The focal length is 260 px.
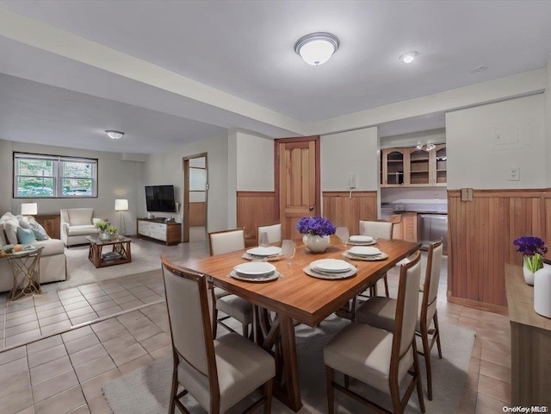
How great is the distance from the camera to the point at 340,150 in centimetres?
397

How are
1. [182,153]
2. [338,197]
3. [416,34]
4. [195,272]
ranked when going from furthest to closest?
[182,153] > [338,197] > [416,34] > [195,272]

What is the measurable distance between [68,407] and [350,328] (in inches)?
66.8

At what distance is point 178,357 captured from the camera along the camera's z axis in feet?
4.11

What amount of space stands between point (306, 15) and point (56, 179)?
759cm

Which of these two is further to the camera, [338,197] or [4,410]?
[338,197]

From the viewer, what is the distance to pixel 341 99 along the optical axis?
3.14 meters

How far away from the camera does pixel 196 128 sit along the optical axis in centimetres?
483

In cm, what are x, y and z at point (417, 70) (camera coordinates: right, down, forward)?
(133, -128, 242)

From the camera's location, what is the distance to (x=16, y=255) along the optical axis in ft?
9.70

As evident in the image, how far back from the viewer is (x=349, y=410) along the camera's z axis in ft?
4.72

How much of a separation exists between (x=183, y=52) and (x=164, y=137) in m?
3.85

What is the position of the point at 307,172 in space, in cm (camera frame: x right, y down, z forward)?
(53, -56, 426)

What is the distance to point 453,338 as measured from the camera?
217 centimetres

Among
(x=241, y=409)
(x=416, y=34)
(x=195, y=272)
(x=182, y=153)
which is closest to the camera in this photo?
(x=195, y=272)

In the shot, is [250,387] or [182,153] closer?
[250,387]

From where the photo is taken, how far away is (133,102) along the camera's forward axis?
8.71 ft

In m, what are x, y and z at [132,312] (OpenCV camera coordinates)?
(-1.48, 1.09, 2.67)

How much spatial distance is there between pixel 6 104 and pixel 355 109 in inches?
189

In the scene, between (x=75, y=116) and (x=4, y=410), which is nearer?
(x=4, y=410)

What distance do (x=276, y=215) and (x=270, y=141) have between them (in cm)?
125

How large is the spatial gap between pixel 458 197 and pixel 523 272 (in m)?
1.18

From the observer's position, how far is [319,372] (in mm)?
1765
